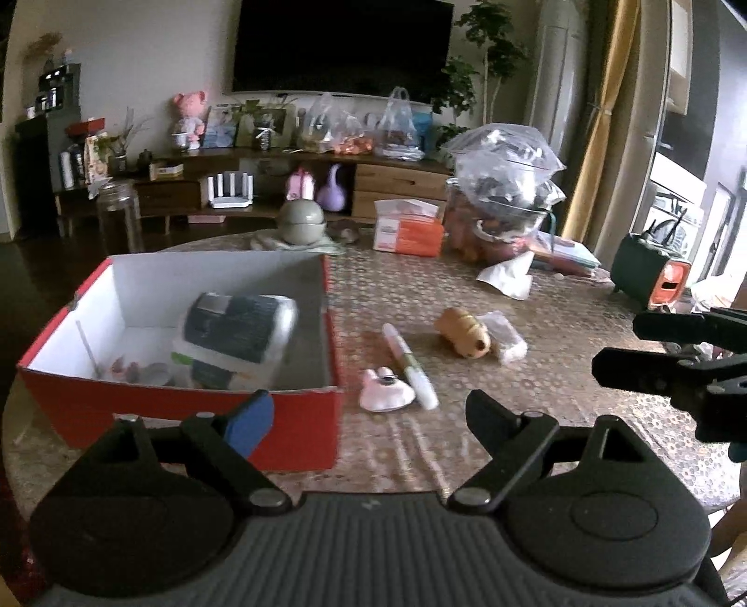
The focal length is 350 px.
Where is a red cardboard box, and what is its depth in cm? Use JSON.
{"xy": [128, 308], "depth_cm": 37.4}
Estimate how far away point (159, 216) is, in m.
1.74
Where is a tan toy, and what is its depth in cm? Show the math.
Pixel: (457, 325)
Endpoints: (443, 312), (485, 354)
Size in the image = sqrt((485 - 443)^2 + (354 - 312)^2) = 59 px
True size: about 7.5 cm
Distance = focal length * true size / size in the image = 350 * 7.5 / 59 = 44.5 cm
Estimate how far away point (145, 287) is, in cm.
36.5
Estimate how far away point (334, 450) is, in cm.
26.0
